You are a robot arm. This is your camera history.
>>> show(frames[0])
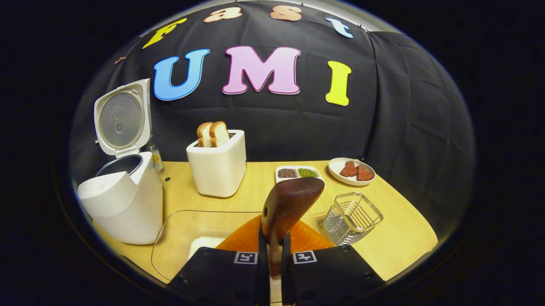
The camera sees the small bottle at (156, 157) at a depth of 0.406 m.
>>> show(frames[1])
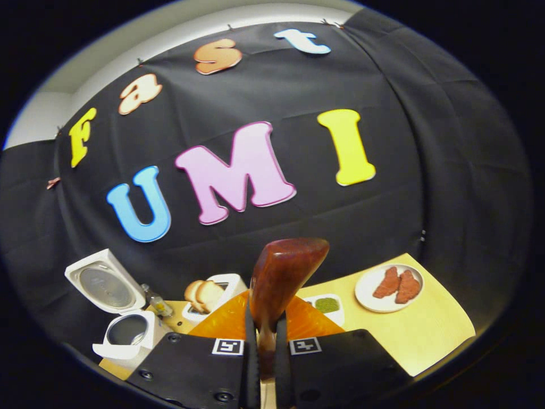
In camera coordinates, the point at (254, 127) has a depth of 0.562 m.
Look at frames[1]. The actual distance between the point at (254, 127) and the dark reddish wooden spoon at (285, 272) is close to 0.592 m.
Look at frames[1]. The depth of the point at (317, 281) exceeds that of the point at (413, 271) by 0.287 m.
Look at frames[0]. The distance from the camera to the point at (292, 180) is 0.079 m.
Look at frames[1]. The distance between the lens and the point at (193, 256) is 0.635 m.
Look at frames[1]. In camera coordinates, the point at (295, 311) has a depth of 0.094 m.
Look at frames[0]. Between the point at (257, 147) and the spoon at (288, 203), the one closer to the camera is the spoon at (288, 203).
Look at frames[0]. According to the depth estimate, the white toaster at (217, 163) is 0.308 m from the camera.
